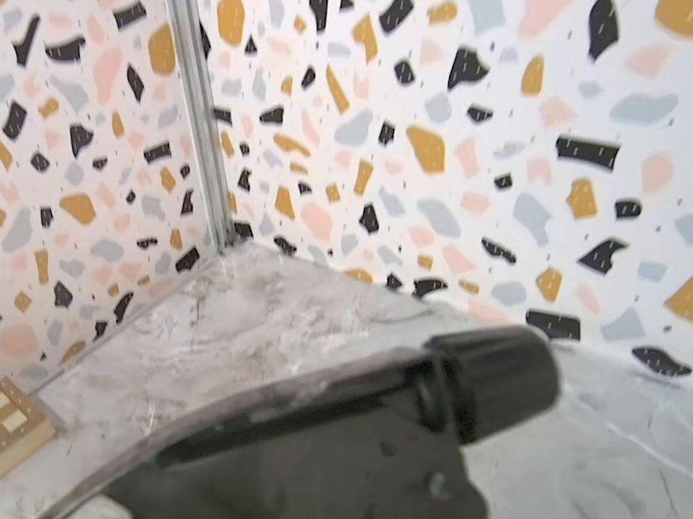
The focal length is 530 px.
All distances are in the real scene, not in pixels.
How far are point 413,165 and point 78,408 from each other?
50.8cm

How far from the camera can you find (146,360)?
2.242ft

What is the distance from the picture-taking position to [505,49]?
623 mm

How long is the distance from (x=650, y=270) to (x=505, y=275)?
135 millimetres

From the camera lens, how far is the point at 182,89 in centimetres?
84.2

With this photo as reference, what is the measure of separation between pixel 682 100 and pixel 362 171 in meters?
0.320

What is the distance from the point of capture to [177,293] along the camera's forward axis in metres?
0.816

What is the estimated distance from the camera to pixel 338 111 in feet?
2.464

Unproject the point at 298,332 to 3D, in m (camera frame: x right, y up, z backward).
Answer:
(-0.065, -0.091, -0.723)

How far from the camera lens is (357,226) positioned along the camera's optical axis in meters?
0.817

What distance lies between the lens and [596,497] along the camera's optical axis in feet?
1.743

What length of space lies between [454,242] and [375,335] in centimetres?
14.3

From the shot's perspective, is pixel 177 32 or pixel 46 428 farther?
pixel 177 32

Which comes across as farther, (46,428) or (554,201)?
(554,201)

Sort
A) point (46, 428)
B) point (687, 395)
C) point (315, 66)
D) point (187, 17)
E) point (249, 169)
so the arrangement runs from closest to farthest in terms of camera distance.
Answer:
point (46, 428), point (687, 395), point (315, 66), point (187, 17), point (249, 169)

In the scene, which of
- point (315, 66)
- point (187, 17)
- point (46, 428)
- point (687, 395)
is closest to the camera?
point (46, 428)

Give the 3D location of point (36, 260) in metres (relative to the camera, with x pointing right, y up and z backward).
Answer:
(-0.440, 0.006, -0.687)

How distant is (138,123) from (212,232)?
23.3 cm

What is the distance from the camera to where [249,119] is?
0.840 meters

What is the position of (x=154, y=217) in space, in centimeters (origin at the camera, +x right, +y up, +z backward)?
(-31.5, 6.8, -84.8)

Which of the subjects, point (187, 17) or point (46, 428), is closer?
point (46, 428)

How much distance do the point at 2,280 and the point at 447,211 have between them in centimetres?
59.2

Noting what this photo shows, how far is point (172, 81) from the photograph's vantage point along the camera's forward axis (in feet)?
2.693
